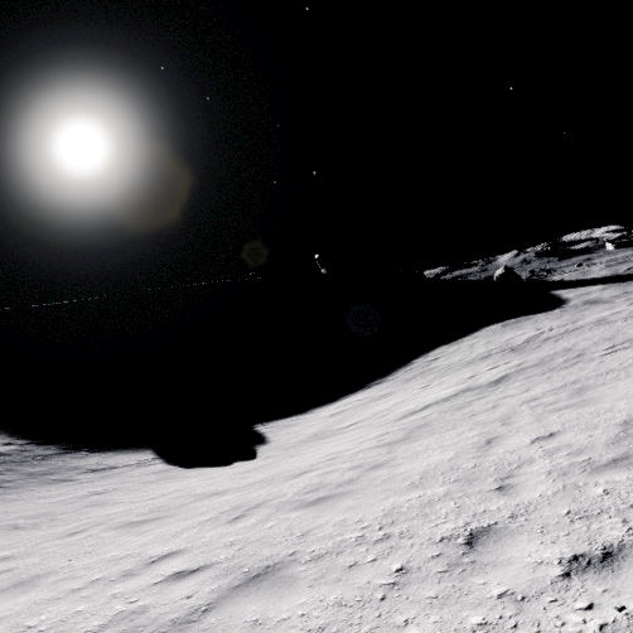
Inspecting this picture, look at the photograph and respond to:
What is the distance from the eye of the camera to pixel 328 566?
419cm

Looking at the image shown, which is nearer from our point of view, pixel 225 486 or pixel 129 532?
pixel 129 532

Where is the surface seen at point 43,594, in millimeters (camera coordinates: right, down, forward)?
(-3487, 3523, 5319)

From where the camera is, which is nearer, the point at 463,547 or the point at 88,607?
the point at 463,547

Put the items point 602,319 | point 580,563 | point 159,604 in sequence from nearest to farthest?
point 580,563 < point 159,604 < point 602,319

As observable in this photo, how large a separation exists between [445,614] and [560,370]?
13.1 metres

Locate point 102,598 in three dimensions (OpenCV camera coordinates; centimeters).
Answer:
(-240, 314, 471)

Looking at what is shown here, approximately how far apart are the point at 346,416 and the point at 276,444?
3.80 meters

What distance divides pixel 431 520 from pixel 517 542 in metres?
1.15

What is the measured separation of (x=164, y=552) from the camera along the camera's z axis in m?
5.96

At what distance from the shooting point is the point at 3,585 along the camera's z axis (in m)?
5.97

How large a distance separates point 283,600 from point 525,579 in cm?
197

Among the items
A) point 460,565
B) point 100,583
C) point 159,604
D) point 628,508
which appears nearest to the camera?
point 460,565

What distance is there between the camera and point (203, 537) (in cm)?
630

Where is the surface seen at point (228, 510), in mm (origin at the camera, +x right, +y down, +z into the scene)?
(-1608, 3486, 7576)

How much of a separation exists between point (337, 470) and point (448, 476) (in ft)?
9.18

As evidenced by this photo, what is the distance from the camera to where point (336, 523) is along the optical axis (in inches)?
216

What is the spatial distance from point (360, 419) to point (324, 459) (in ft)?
23.6

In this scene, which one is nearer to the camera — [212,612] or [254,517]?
[212,612]

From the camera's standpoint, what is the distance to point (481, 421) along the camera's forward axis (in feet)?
32.7

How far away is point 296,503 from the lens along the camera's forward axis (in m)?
6.88

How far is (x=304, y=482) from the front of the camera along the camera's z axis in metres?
8.27

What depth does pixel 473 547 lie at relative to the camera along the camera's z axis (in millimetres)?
3921
